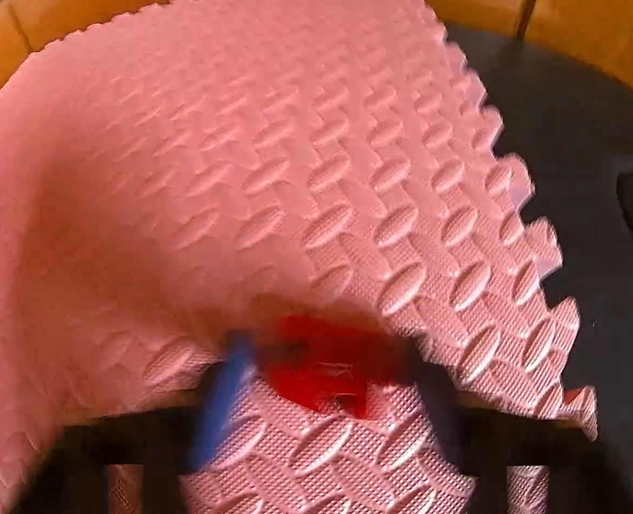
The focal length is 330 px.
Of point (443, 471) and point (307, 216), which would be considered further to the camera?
point (307, 216)

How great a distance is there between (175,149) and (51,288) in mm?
108

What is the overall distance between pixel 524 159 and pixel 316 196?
134 mm

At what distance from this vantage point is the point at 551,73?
0.253 metres

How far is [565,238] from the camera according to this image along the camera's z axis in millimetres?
146

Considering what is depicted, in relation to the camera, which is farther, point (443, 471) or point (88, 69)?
point (88, 69)

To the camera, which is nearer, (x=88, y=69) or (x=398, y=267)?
(x=398, y=267)

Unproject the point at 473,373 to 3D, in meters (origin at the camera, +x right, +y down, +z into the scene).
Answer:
(0.063, 0.048, 0.119)

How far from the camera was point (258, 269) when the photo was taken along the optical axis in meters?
0.143

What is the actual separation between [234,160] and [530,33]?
18.51 inches

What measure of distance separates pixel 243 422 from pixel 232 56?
0.247 metres

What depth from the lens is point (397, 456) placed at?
10.6cm

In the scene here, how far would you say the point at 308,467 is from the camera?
106 mm

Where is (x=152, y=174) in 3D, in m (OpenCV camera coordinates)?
(-0.093, -0.046, 0.169)

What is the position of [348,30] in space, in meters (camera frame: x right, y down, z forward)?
(0.026, -0.194, 0.238)

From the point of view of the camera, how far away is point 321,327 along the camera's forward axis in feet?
0.383

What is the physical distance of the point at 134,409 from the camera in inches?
4.51

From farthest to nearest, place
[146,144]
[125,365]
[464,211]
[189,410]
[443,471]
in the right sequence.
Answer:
[146,144] > [464,211] > [125,365] > [443,471] > [189,410]

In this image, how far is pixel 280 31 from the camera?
0.783 feet

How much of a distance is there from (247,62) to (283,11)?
0.105m

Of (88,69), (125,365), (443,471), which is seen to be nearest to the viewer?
(443,471)

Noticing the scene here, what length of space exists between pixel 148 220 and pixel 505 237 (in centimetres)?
18.0

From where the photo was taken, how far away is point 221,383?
9.2cm
